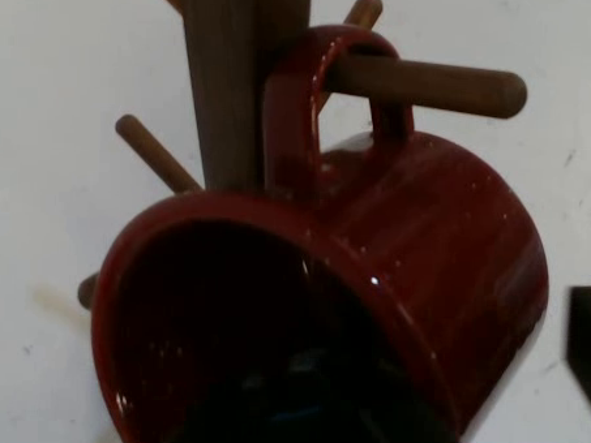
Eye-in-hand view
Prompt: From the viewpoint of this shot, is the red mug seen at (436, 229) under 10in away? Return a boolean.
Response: true

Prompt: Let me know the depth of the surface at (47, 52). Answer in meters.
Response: 0.543m

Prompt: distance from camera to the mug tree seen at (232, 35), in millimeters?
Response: 172mm

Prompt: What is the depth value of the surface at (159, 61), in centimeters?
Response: 54.0cm

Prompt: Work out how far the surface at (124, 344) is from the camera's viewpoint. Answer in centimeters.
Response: 20.6cm

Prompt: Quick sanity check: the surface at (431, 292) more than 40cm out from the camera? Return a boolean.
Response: false

